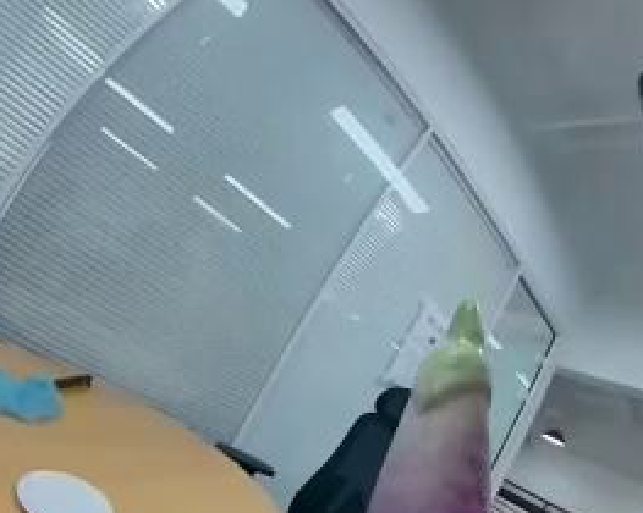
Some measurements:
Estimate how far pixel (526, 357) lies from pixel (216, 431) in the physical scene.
Straight line: 219 cm.
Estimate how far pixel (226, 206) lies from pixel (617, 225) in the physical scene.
Straight line: 247 cm.
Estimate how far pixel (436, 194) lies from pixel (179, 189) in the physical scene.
Straight line: 119 cm.
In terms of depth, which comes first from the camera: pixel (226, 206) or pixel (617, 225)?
Pixel (226, 206) sits closer.
